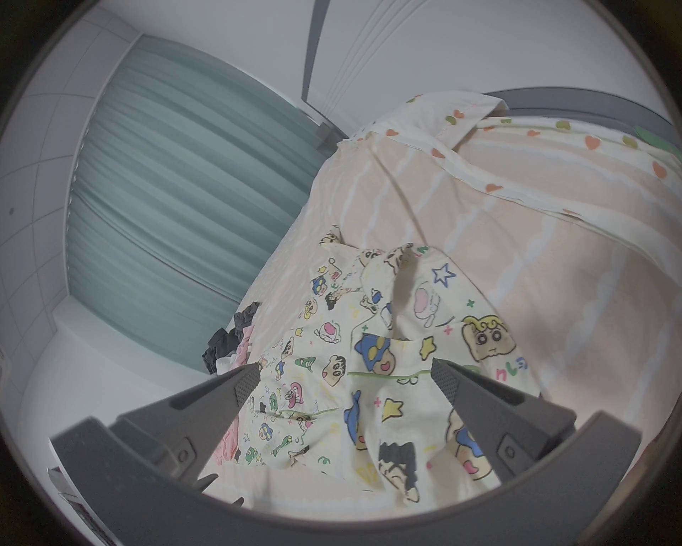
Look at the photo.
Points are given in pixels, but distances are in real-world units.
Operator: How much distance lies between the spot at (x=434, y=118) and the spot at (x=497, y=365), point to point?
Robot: About 392 millimeters.
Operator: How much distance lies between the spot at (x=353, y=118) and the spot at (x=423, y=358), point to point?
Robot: About 1017 millimeters.
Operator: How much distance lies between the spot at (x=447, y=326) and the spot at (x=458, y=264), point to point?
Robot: About 73 millimeters.
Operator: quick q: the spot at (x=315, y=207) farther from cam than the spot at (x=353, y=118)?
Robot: No.
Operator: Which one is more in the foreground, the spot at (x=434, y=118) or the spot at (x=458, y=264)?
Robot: The spot at (x=458, y=264).
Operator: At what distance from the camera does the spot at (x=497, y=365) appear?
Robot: About 109 millimeters.
